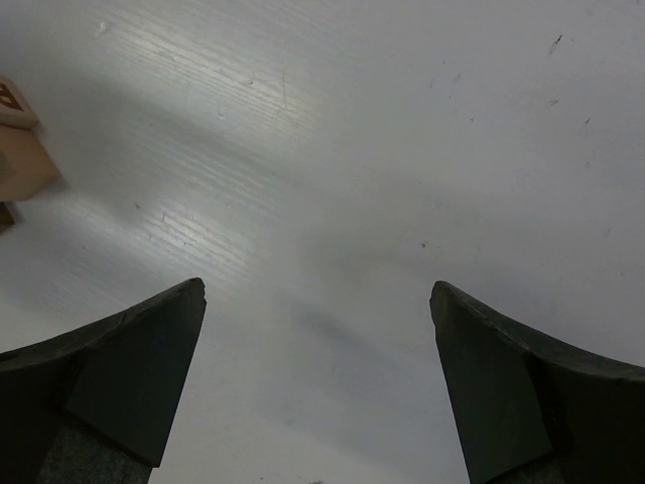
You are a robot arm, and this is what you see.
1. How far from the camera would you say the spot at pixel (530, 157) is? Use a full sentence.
The range from the camera to the spot at pixel (530, 157) is 8.1 inches.
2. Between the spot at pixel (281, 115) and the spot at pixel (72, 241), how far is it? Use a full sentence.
The 3D distance between the spot at pixel (72, 241) and the spot at pixel (281, 115) comes to 5.7 inches.
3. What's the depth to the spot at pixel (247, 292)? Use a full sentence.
In camera coordinates, the spot at pixel (247, 292) has a depth of 8.9 inches.
